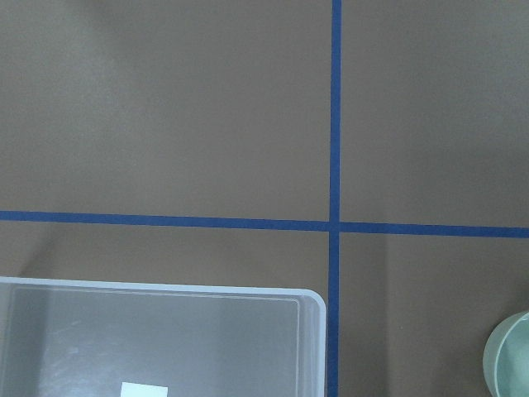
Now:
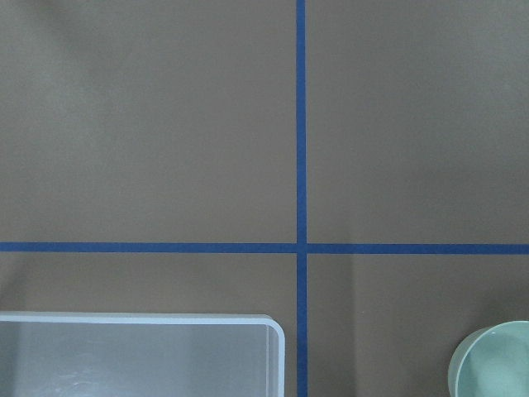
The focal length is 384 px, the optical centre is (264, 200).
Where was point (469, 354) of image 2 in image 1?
[506, 339]
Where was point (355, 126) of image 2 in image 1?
[391, 106]
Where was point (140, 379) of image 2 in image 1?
[167, 352]
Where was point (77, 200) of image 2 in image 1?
[108, 171]
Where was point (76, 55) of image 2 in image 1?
[111, 27]
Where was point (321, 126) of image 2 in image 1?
[356, 104]
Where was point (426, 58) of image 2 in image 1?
[465, 39]
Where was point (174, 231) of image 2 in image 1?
[206, 206]
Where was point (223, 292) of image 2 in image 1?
[254, 268]
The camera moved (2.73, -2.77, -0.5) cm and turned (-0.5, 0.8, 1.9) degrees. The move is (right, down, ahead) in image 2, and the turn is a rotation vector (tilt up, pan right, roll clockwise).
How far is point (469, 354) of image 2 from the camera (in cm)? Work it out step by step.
Match in image 1: (506, 339)
Lens distortion: small
With the camera's turn undone = (506, 339) rotated by (0.5, -0.8, -1.9) degrees = (502, 326)
Shift in x = 502 - 469 = 33 px
Pixels from centre = 502 - 264 = 238 px
Depth = (focal length × move right - pixels from centre × move ahead) / shift = (384 × 2.73 - 238 × (-0.5)) / 33 = (1048.32 - (-119)) / 33 = 1167.32 / 33 = 35.4 cm
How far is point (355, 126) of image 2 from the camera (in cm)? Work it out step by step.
Match in image 1: (391, 106)
Lens distortion: small
With the camera's turn undone = (391, 106) rotated by (0.5, -0.8, -1.9) degrees = (382, 99)
Shift in x = 382 - 355 = 27 px
Pixels from centre = 382 - 264 = 118 px
Depth = (focal length × move right - pixels from centre × move ahead) / shift = (384 × 2.73 - 118 × (-0.5)) / 27 = (1048.32 - (-59)) / 27 = 1107.32 / 27 = 41.0 cm
